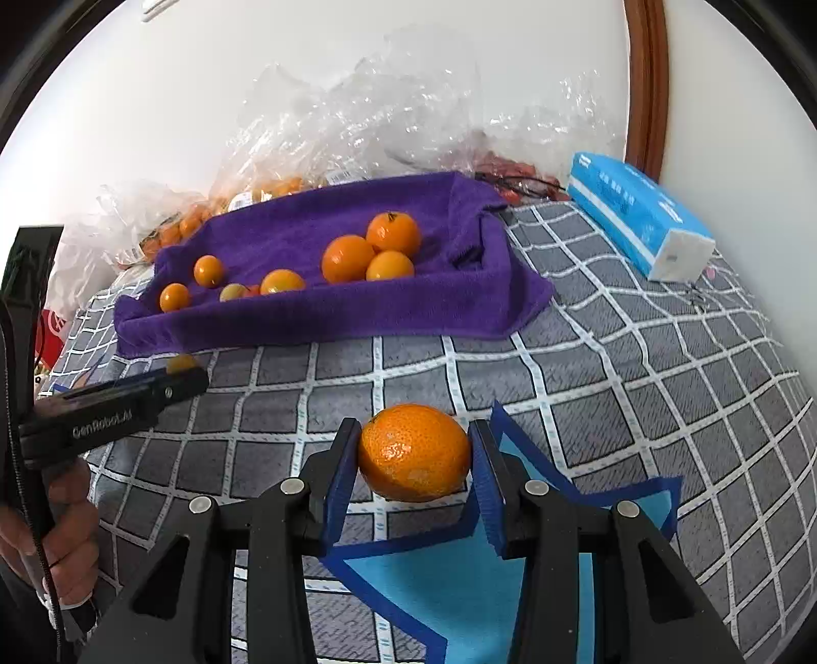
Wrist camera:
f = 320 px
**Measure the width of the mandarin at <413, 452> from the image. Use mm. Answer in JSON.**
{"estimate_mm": 39}

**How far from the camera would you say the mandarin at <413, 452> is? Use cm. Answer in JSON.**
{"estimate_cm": 9.8}

